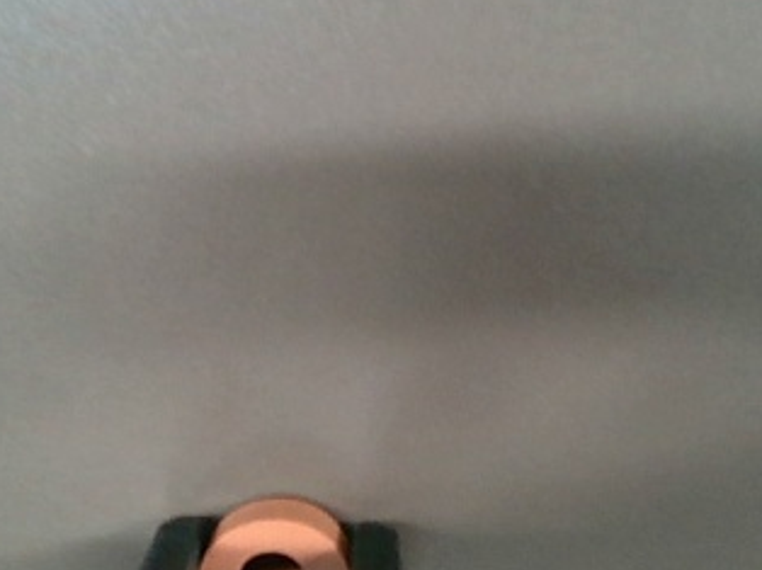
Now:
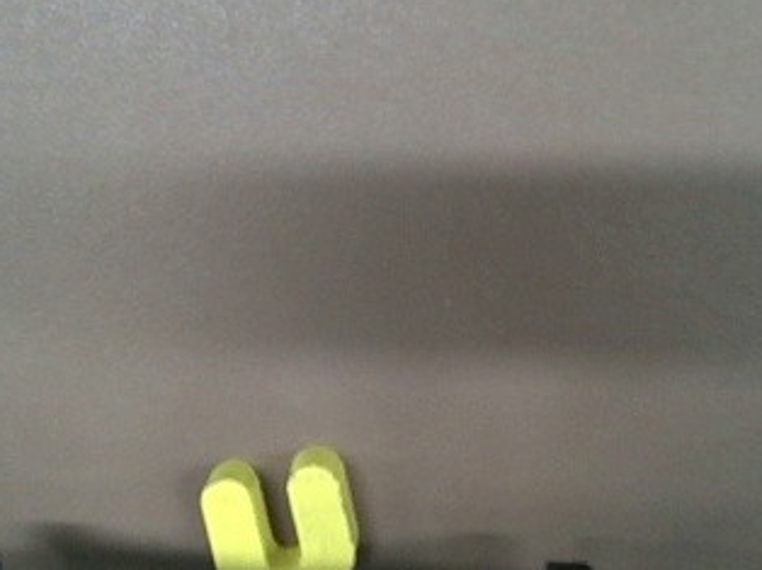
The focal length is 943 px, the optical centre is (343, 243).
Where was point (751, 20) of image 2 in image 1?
out of view
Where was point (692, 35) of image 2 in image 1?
out of view
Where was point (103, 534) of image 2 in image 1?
out of view
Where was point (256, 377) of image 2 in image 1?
out of view
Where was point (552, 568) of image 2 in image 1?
on the gripper
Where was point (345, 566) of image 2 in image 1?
out of view
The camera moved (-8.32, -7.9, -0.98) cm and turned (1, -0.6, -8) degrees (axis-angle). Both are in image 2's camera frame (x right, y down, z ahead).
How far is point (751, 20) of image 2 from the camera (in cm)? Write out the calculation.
Match in image 1: out of view, so can't triangulate
Estimated depth ≈ 14.0 cm
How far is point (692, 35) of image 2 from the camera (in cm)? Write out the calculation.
Match in image 1: out of view, so can't triangulate
Estimated depth ≈ 14.1 cm
